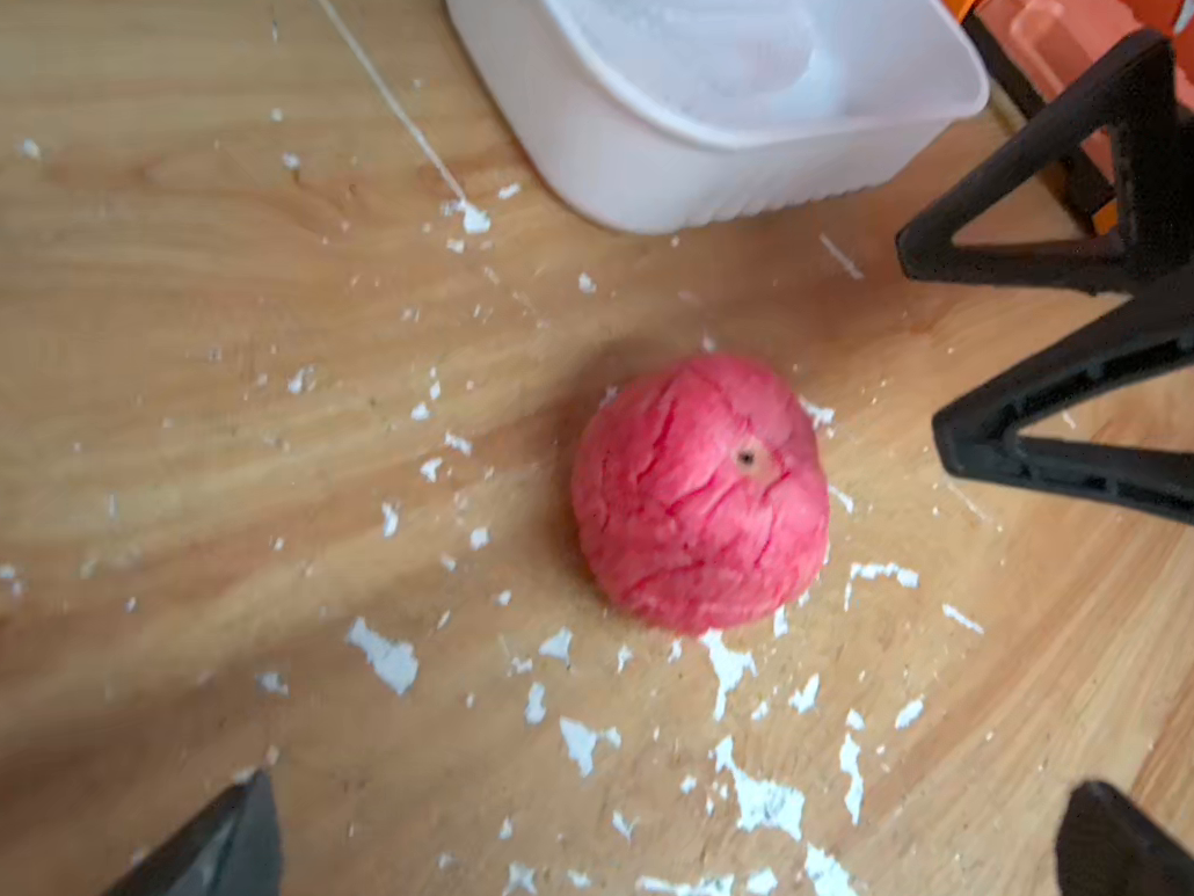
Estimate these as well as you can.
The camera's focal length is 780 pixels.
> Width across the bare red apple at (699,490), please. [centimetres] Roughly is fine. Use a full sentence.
To grasp the bare red apple at (699,490), the gripper must open about 7 centimetres.
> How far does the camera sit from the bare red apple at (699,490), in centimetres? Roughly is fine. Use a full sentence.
Relative to the camera, the bare red apple at (699,490) sits at a depth of 19 centimetres.
